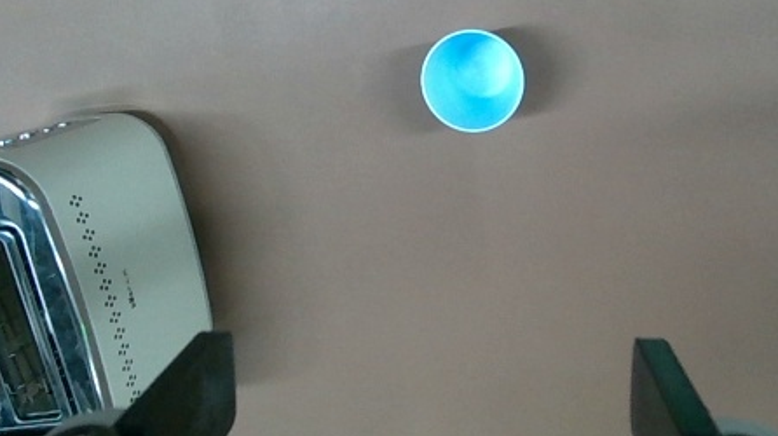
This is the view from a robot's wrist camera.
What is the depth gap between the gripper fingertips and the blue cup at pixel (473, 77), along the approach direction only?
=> 42.3 cm
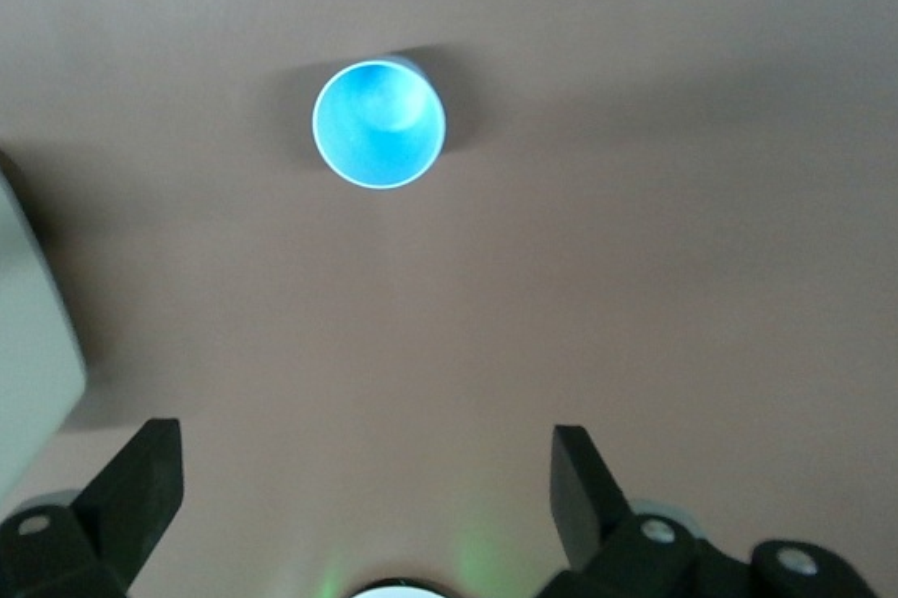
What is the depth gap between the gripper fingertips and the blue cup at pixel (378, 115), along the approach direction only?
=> 29.1 cm
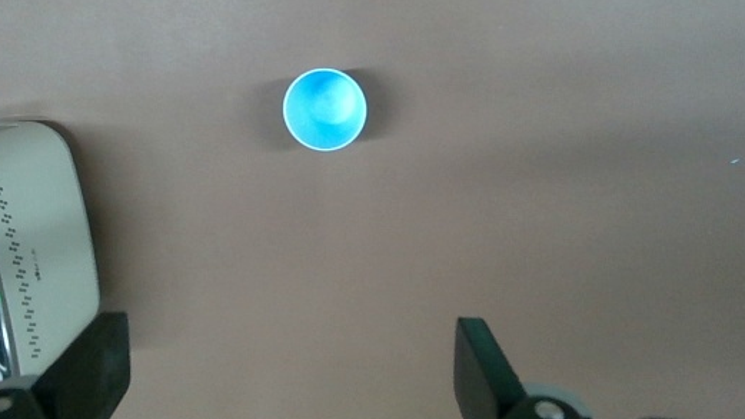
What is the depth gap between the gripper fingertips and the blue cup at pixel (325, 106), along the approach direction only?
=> 43.4 cm
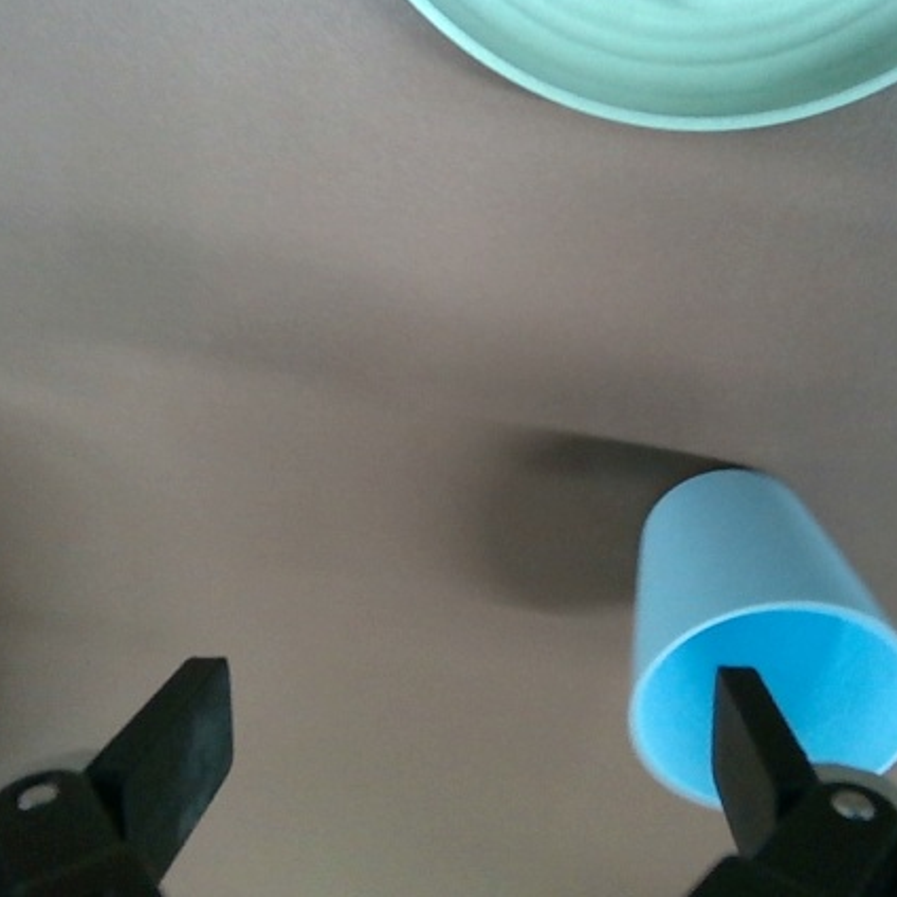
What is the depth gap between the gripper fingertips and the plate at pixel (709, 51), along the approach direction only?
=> 6.1 cm
